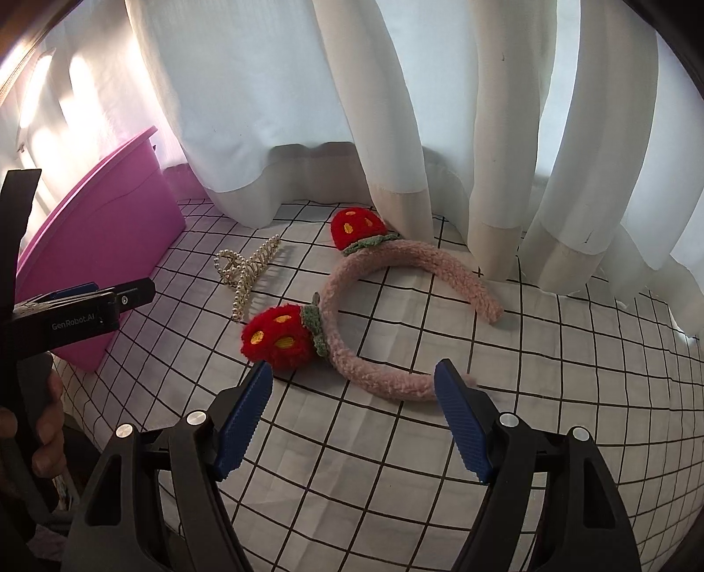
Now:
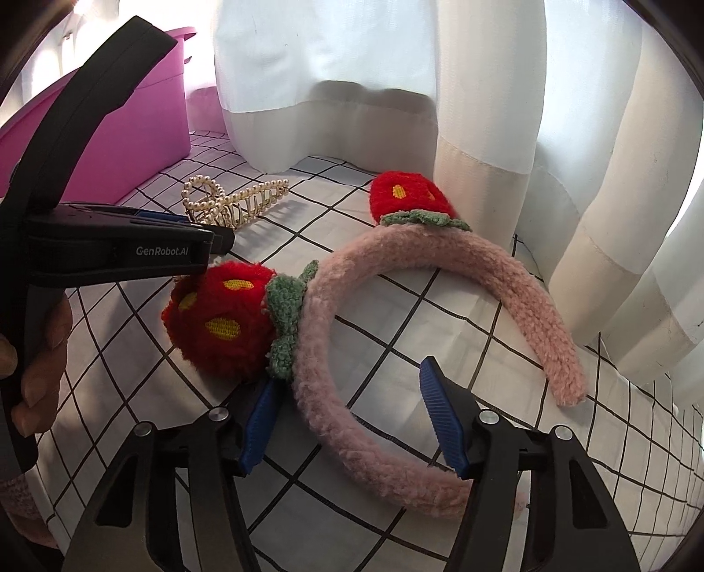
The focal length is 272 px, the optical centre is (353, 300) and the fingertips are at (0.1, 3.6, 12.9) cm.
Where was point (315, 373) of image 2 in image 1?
[338, 345]
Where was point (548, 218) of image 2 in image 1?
[457, 203]
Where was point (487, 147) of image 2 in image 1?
[393, 182]
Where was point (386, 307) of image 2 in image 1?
[363, 296]
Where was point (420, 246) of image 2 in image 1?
[370, 260]
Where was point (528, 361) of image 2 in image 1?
[458, 301]
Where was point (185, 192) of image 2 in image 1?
[217, 265]
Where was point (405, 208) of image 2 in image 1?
[354, 240]
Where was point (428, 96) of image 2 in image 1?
[351, 142]
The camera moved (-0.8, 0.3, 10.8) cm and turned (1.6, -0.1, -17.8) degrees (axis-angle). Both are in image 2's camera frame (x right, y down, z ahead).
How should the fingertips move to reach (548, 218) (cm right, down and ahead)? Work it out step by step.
In image 1: (457, 203)
Lens distortion: too large to triangulate
Estimated depth ≈ 15.9 cm
Right of the camera ≈ 14.7 cm
Down from the camera ≈ -6.2 cm
Offset = (right, down, depth) − fingertips = (14.7, -6.2, 15.9) − (0.1, 3.6, 12.9) = (14.6, -9.8, 3.0) cm
Between the fingers? no
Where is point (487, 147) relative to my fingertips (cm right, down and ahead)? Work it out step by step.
In image 1: (393, 182)
Lens distortion: too large to triangulate
Estimated depth ≈ 12.0 cm
Right of the camera ≈ 7.4 cm
Down from the camera ≈ -8.5 cm
Offset = (right, down, depth) − fingertips = (7.4, -8.5, 12.0) − (0.1, 3.6, 12.9) = (7.3, -12.1, -0.9) cm
Between the fingers? no
